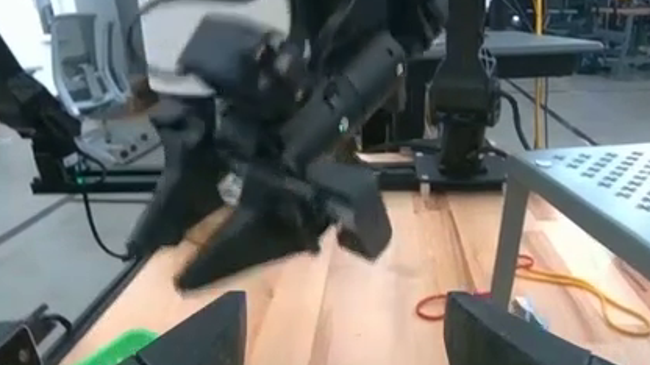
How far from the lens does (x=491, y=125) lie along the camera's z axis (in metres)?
0.666

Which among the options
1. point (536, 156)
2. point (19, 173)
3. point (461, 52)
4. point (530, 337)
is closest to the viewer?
point (530, 337)

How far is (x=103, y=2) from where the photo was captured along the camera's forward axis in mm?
4218

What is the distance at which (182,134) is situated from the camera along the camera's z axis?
0.312 meters

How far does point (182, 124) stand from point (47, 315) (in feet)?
0.681

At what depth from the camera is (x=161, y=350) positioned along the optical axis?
7.3cm

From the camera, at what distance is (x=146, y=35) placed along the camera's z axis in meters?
0.504

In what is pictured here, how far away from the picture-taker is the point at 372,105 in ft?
1.078

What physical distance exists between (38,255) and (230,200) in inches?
96.55

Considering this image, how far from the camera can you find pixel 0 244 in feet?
8.217

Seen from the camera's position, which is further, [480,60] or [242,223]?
[480,60]

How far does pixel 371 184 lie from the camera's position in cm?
24.1

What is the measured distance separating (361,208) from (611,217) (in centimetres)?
11.1

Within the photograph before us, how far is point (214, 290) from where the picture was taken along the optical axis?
47.5 cm

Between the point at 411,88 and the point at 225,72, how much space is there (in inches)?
32.29

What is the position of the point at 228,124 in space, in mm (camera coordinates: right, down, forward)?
(-57, -34, 303)

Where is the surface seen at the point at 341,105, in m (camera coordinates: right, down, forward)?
(0.009, -0.046, 0.310)

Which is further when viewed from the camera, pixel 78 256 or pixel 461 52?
pixel 78 256

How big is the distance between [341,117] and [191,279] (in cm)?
13.0

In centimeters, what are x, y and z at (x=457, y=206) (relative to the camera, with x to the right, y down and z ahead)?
(16.7, 3.2, 65.0)

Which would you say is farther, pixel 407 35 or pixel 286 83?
pixel 407 35

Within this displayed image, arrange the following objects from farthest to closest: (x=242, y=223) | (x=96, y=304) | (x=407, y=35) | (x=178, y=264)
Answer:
(x=178, y=264)
(x=96, y=304)
(x=407, y=35)
(x=242, y=223)

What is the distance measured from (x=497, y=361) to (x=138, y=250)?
250mm
